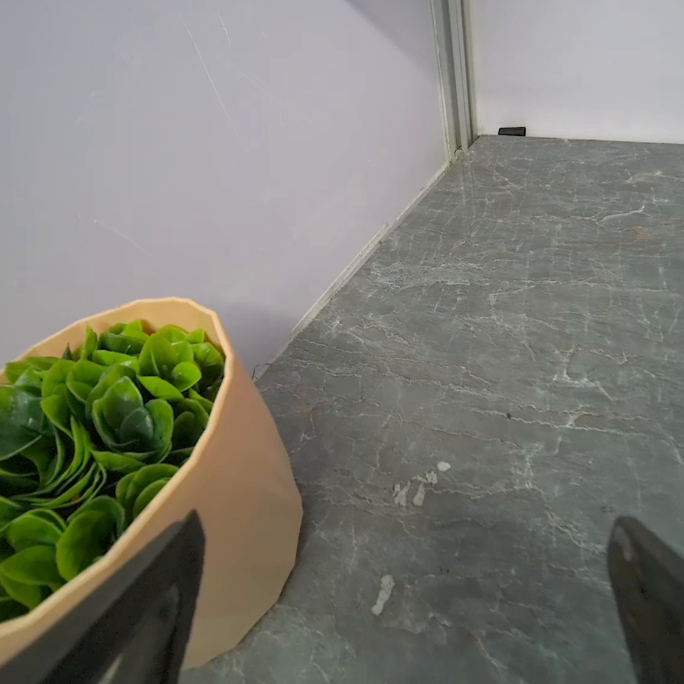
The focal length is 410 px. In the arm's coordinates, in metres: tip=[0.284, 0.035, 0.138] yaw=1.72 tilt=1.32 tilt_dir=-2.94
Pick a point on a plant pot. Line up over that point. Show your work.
Plant pot: pixel (234, 482)
Spot straight below the gripper: (446, 674)
Offset right in the image ≈ -0.069 m
Offset up in the image ≈ 0.042 m
Image right, in the arm's axes = (cos(yaw), sin(yaw)) = (cos(1.72), sin(1.72)) = (-0.149, 0.989)
Image up, in the arm's axes = (-sin(yaw), cos(yaw)) = (-0.989, -0.149)
Move = offset right × image right + offset up × image up = -0.069 × (-0.149, 0.989) + 0.042 × (-0.989, -0.149) = (-0.031, -0.074) m
New position = tip + move = (0.284, 0.035) + (-0.031, -0.074) = (0.253, -0.039) m
Distance to move = √((-0.031)² + (-0.074)²) = 0.080 m
Lined up already (within 0.02 m)? 0.080 ≥ 0.02, so no
